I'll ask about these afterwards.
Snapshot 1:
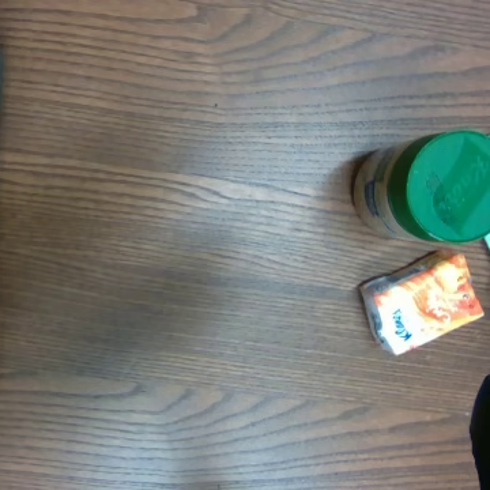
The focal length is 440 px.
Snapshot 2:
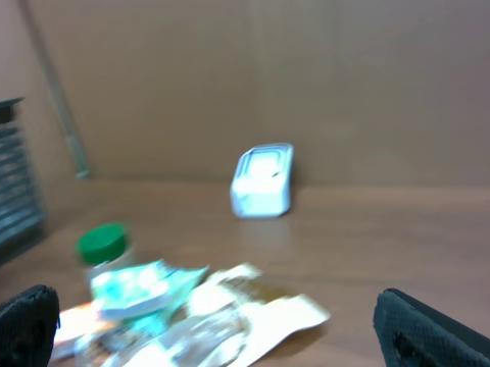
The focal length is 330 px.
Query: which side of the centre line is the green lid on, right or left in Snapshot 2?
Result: left
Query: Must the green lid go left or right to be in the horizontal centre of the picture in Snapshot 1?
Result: left
